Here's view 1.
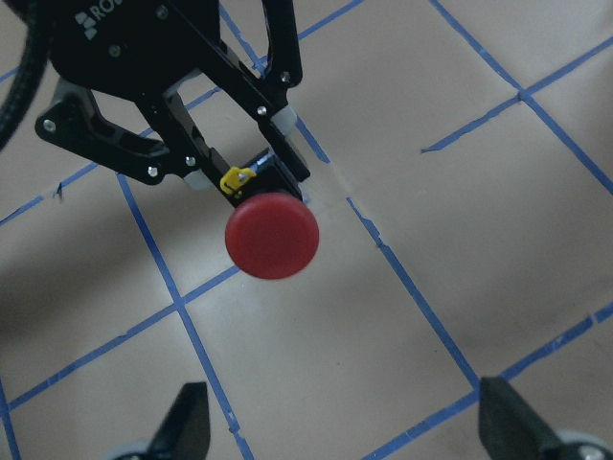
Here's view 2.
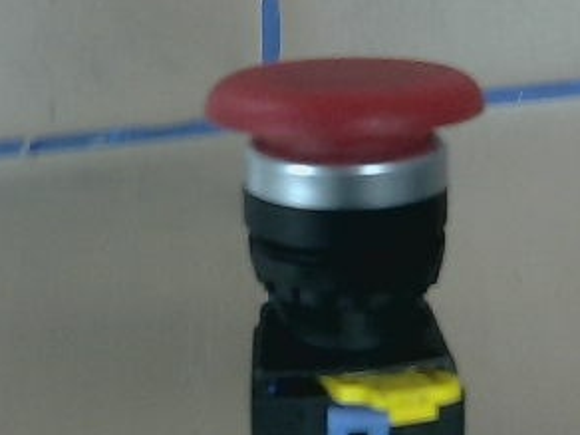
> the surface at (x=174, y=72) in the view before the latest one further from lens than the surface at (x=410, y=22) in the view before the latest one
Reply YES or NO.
NO
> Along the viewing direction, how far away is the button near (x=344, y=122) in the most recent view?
11.7 cm
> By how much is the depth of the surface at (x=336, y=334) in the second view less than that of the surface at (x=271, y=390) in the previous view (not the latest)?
34.8 cm
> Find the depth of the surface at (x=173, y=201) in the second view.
46.1 cm
